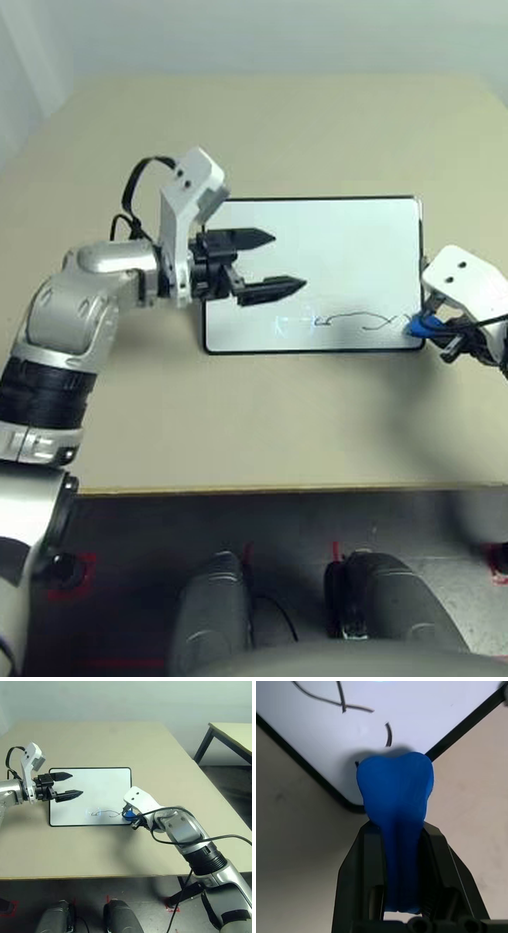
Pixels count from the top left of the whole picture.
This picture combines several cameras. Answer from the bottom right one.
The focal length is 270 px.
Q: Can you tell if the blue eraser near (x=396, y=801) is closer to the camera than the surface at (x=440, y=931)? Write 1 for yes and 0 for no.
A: 0
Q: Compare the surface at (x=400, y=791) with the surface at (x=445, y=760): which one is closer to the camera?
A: surface at (x=400, y=791)
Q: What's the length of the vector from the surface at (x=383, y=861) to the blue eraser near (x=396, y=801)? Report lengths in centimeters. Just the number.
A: 3
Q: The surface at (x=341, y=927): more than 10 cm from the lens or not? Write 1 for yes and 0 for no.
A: 0
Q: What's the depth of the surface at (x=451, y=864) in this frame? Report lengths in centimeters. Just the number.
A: 10
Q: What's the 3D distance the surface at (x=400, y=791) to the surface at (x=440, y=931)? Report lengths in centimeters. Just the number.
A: 7
